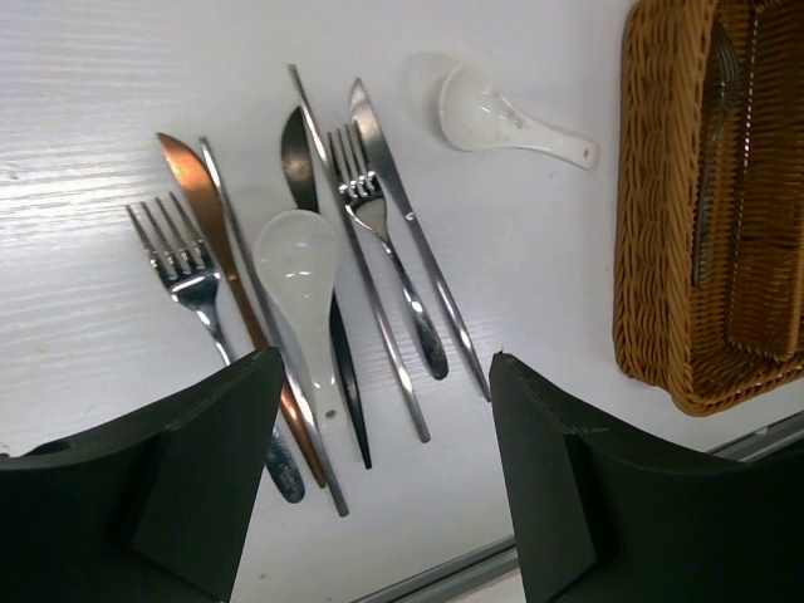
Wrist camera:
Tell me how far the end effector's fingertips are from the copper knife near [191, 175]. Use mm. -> around 151mm
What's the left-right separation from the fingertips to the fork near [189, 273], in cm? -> left: 10.1cm
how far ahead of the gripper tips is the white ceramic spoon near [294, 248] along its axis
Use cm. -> around 9.7cm
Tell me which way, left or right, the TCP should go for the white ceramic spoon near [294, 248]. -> left
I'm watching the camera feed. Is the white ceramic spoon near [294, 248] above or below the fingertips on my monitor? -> above
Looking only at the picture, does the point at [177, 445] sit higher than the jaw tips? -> no
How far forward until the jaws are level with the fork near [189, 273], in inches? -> around 3.4in
